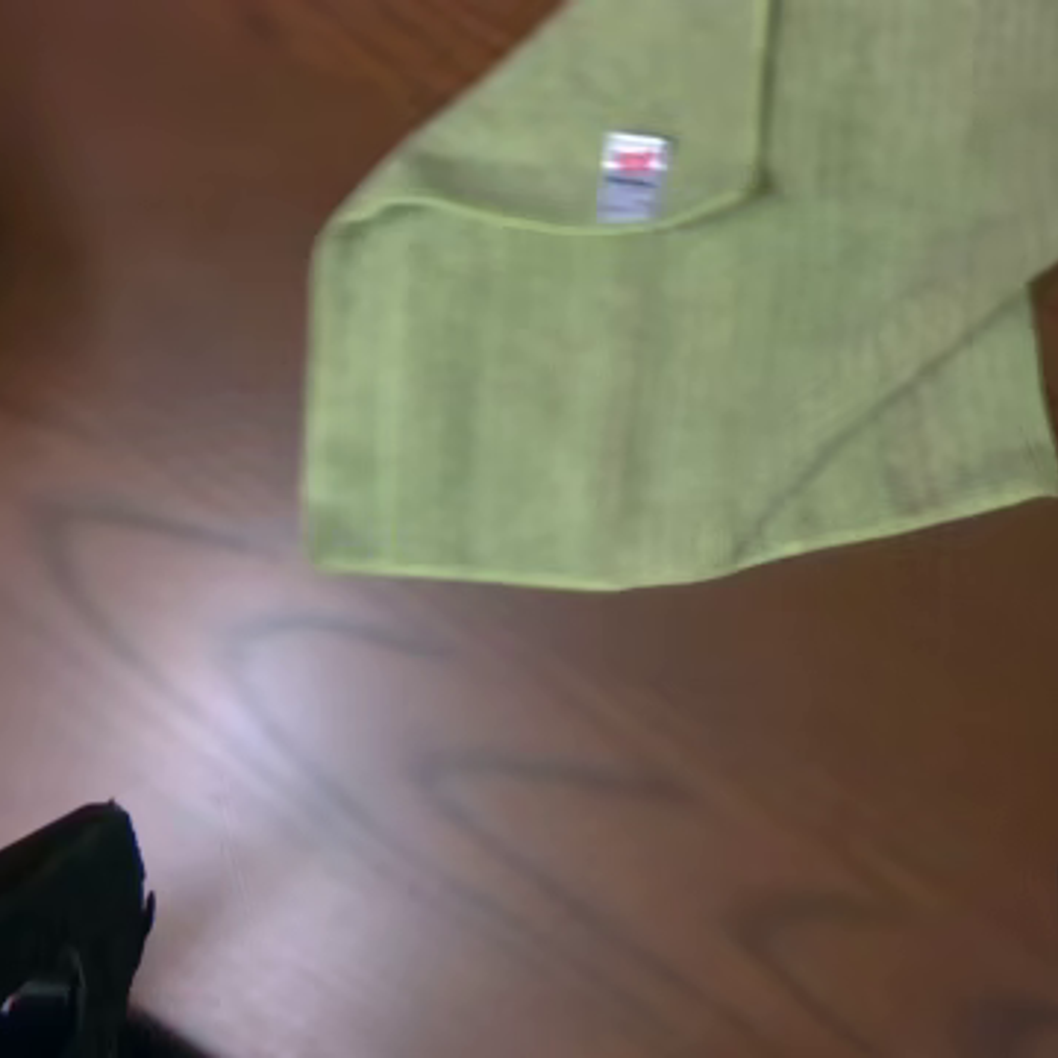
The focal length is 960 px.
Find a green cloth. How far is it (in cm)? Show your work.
Position in the image: (692, 395)
Endpoints: (315, 293), (1027, 293)
Size in the image = 1027 - 315 = 712 px
Actual size ≈ 27.5 cm
Depth = focal length · actual size / size in the image = 960 · 27.5 / 712 = 37.1 cm
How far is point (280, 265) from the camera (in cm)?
38.5
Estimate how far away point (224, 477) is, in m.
0.389
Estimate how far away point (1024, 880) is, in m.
0.357
